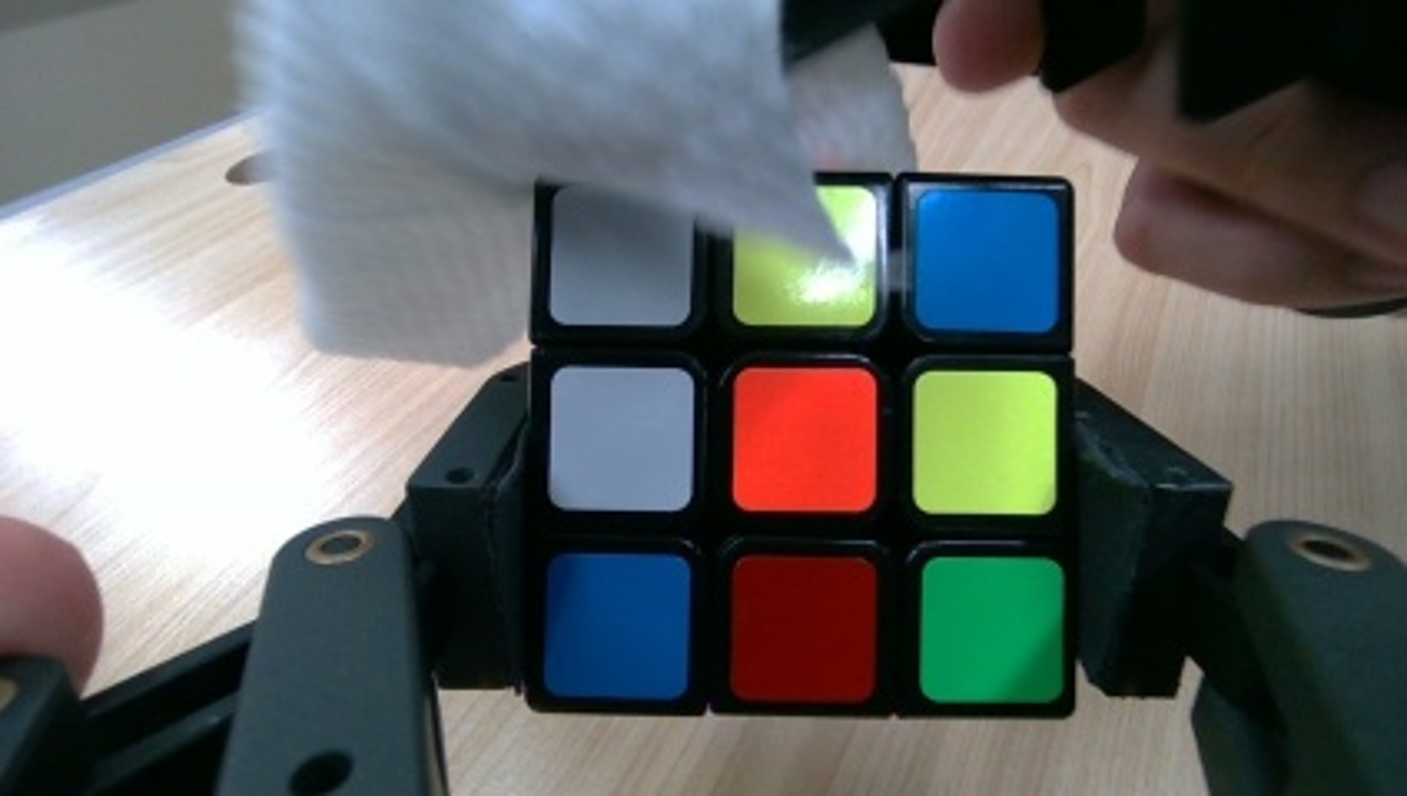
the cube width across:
6 cm
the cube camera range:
8 cm
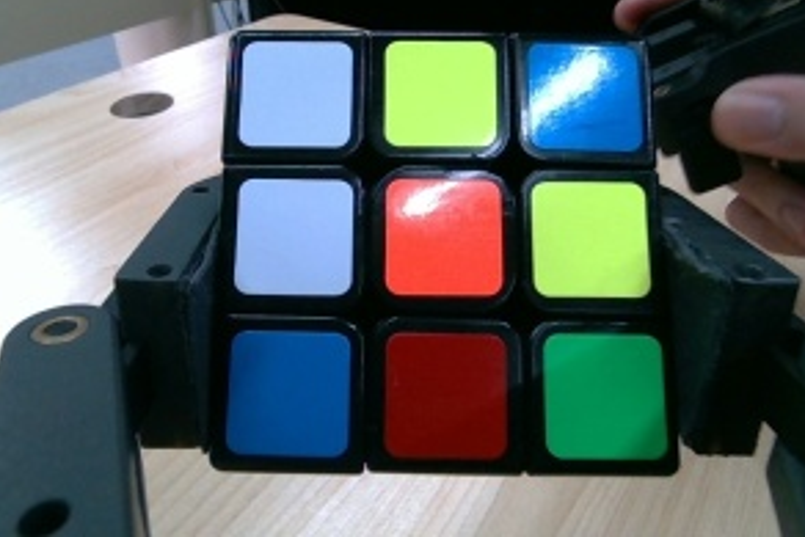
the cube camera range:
8 cm
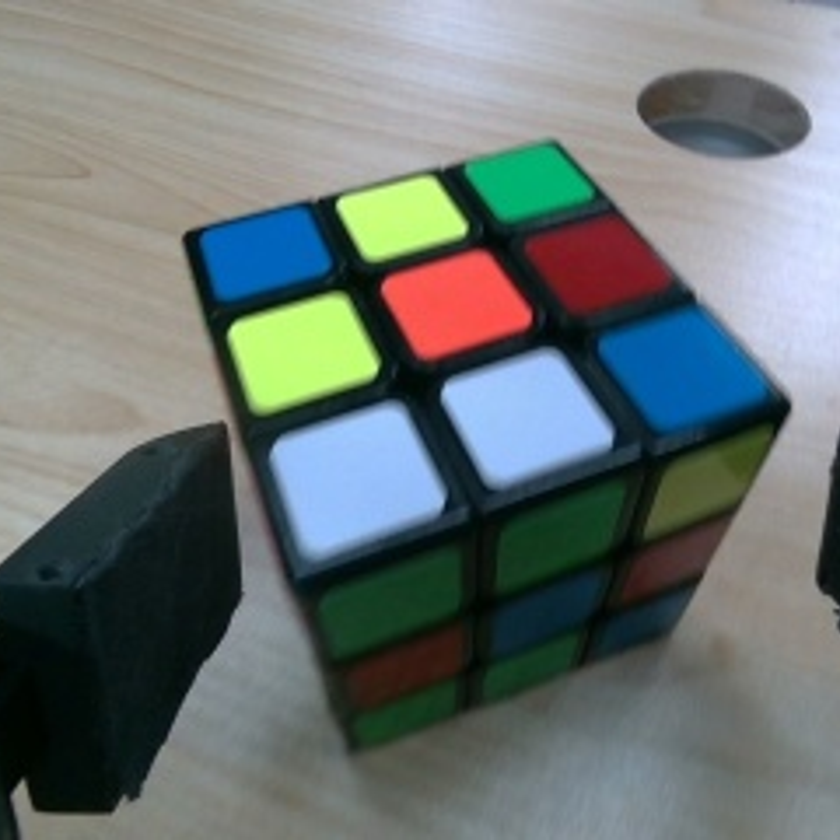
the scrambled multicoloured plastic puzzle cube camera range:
8 cm
